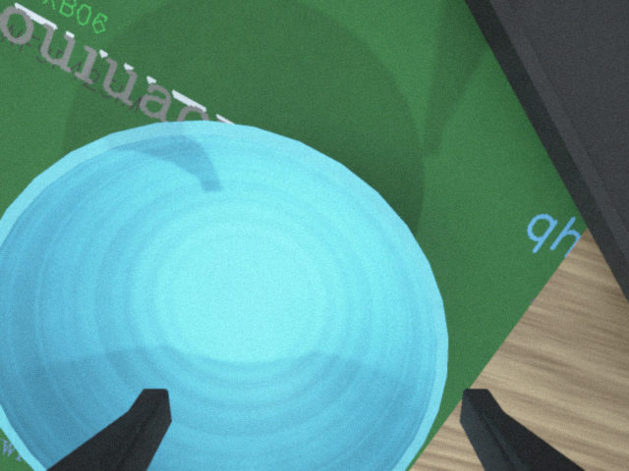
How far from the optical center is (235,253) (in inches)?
5.22

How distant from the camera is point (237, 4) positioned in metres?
0.118

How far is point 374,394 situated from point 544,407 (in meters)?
0.086

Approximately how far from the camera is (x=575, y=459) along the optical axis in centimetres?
16.0

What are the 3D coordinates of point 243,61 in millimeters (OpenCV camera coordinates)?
(-24, -59, 122)

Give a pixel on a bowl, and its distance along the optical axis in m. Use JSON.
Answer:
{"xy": [217, 305], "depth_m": 0.137}

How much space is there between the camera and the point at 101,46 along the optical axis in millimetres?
121

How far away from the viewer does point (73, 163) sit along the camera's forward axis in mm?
85

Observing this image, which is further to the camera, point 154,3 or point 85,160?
point 154,3

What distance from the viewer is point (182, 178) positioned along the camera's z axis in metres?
0.112

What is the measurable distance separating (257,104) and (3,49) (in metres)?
0.086

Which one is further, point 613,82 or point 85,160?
point 613,82

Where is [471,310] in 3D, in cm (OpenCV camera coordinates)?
(6.1, 2.9, 14.2)

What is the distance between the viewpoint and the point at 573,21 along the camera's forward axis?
0.116 m

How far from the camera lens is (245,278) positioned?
135mm

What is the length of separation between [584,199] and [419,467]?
0.130 metres

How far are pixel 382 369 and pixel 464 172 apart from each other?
7.5 centimetres

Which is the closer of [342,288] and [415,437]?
[415,437]
